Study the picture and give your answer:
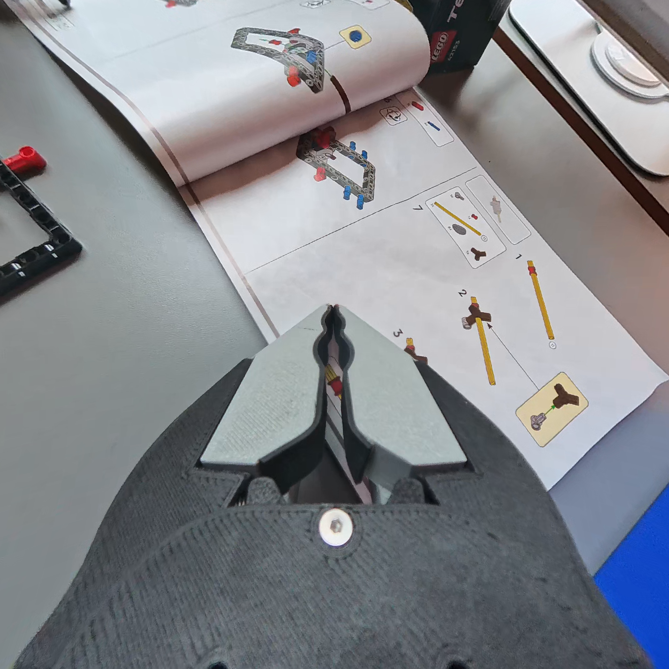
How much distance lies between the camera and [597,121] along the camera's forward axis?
9.76 inches

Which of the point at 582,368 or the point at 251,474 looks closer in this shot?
the point at 251,474

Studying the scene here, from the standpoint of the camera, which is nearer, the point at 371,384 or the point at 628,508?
the point at 371,384

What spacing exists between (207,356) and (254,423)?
8.3cm

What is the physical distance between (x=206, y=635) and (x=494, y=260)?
0.21 meters

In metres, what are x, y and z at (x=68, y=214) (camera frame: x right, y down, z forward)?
(-0.144, -0.065, 0.152)

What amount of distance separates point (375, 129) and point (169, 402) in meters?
0.21

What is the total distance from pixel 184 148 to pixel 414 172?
0.460ft

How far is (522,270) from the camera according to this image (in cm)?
18.3

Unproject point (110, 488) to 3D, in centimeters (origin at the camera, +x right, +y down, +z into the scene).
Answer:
(-9.7, 6.7, 12.1)

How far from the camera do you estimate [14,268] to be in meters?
0.14

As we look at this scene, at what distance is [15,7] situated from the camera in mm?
183

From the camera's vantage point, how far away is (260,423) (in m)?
0.07

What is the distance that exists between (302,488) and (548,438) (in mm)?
135

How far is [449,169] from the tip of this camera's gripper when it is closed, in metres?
0.14

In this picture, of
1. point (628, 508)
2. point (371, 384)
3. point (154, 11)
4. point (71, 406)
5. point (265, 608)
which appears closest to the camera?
point (265, 608)

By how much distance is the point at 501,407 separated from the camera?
15.5 cm

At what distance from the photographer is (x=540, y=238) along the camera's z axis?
0.635 ft

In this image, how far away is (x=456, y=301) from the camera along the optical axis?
0.17 m

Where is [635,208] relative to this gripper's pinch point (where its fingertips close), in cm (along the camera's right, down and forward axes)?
(24.0, -8.6, 7.1)

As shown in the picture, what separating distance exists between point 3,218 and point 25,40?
0.437 feet

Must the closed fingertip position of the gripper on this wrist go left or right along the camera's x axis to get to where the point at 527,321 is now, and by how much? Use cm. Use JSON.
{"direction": "right", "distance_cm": 11.9}

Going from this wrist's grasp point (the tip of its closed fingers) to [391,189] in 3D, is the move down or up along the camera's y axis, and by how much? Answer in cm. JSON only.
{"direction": "up", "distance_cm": 8.1}

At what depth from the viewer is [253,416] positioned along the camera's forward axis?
0.247ft

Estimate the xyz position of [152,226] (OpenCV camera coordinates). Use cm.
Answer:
(-10.2, -6.1, 15.8)

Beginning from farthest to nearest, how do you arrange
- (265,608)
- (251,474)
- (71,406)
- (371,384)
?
(71,406), (371,384), (251,474), (265,608)

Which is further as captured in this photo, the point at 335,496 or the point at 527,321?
the point at 527,321
